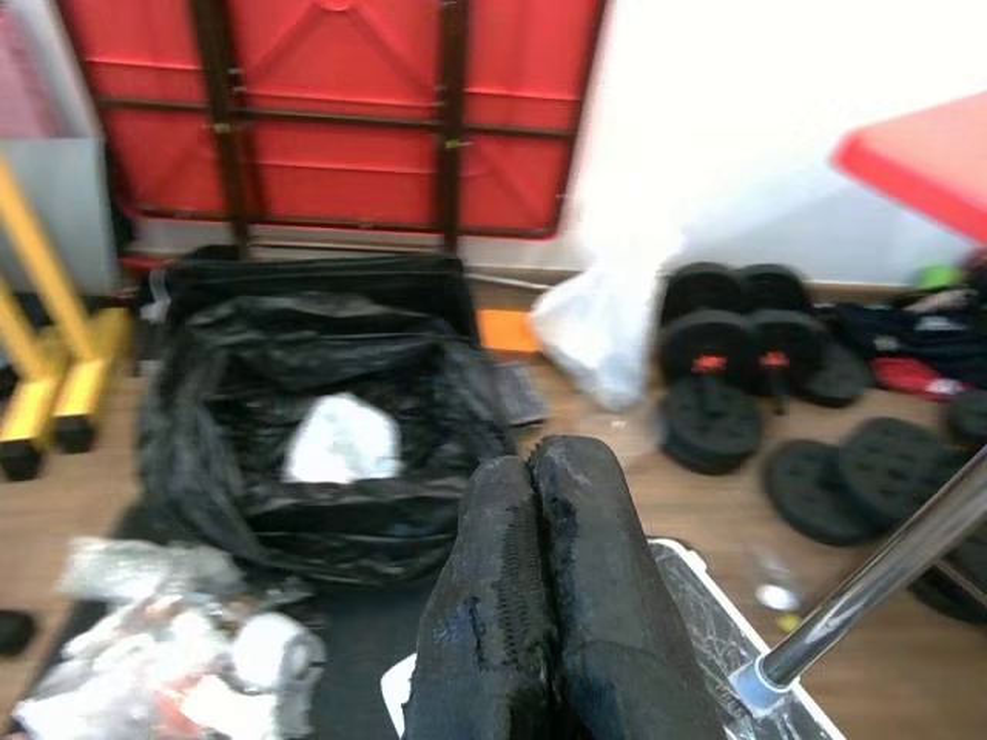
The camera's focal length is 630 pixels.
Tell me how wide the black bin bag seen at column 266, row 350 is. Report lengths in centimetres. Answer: 48.5
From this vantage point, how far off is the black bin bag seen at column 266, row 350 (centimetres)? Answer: 96.1
